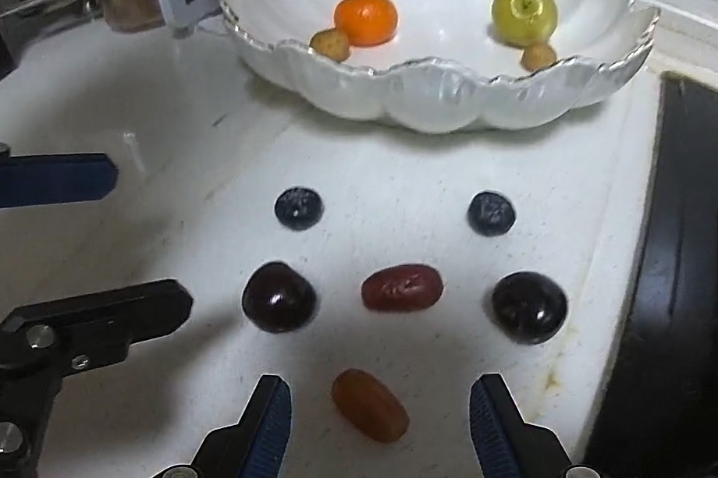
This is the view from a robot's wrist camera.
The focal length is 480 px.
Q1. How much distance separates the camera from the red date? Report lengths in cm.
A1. Somewhere near 18.3 cm.

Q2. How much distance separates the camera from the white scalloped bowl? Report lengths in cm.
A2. Somewhere near 20.2 cm.

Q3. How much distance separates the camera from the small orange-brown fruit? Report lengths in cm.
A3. Somewhere near 15.4 cm.

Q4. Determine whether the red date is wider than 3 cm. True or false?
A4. False

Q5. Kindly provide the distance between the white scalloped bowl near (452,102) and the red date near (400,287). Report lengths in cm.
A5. My estimate is 8.5 cm.

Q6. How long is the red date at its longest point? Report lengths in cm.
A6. Approximately 3.2 cm.

